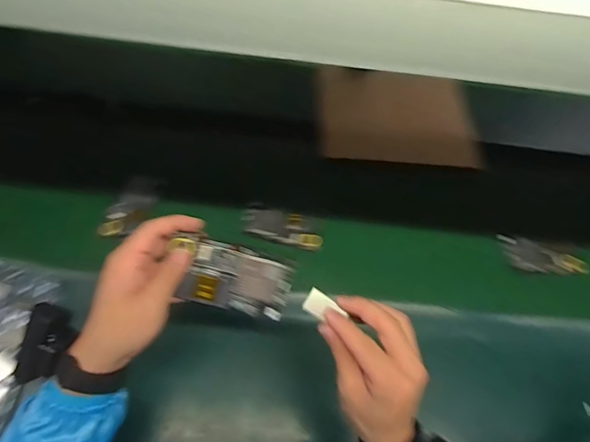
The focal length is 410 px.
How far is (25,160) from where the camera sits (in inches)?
36.46

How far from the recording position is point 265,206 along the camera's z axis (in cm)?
68.1

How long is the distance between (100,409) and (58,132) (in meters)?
0.830

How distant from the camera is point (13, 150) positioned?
890mm

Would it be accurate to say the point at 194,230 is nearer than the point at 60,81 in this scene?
Yes

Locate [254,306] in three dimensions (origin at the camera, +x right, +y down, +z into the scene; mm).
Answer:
(-42, 87, 411)

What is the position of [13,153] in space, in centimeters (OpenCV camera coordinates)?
(-65.1, -15.6, 89.2)

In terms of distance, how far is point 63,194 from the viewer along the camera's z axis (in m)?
1.060

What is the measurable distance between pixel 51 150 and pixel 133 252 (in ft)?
2.649

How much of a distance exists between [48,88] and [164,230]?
29.89 inches

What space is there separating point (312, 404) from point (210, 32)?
571 mm

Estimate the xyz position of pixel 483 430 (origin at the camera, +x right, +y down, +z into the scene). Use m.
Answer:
(0.259, 0.290, 0.581)

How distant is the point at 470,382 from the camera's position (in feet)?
1.993

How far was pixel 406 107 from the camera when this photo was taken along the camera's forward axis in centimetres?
84.2

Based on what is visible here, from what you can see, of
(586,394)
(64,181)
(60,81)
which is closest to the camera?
(586,394)

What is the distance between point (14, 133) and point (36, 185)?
0.157 meters

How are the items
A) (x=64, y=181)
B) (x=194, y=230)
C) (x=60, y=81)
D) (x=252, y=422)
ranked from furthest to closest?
(x=64, y=181), (x=60, y=81), (x=252, y=422), (x=194, y=230)

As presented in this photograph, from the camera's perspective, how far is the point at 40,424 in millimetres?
345

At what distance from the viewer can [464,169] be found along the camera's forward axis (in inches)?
31.22

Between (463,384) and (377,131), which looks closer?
(463,384)

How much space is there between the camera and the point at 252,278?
1.335 feet

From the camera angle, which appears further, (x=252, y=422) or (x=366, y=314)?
(x=252, y=422)
